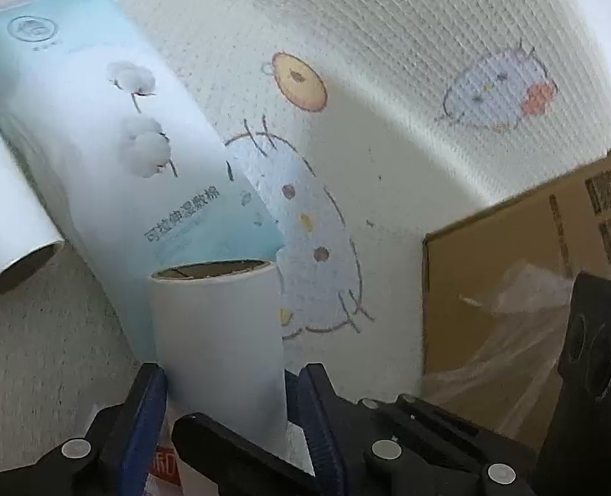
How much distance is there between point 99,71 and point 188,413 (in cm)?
12.8

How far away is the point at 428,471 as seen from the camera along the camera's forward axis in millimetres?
71

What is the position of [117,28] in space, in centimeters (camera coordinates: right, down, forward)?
(-7.5, -9.5, 13.6)

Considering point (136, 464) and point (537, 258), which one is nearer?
point (136, 464)

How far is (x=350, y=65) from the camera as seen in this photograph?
336 millimetres

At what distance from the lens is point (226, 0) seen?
0.257 metres

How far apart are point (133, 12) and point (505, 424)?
33.5 centimetres

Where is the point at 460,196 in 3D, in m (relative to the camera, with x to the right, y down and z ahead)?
(0.170, -0.057, 0.409)

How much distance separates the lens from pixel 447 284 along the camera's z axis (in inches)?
11.23

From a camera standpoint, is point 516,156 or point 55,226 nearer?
point 55,226

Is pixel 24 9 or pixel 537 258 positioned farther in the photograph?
pixel 537 258

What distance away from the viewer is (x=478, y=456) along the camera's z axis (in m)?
0.121

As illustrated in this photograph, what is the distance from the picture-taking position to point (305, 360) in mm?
204

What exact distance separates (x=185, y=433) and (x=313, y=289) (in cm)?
13.3

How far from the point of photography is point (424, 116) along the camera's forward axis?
0.392 meters

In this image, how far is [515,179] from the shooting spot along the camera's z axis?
465 millimetres

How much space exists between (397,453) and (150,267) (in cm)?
9.9

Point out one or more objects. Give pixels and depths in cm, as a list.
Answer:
- cardboard box (505,257): 24.9 cm
- blue pack (119,128): 12.7 cm
- white roll (222,334): 10.7 cm
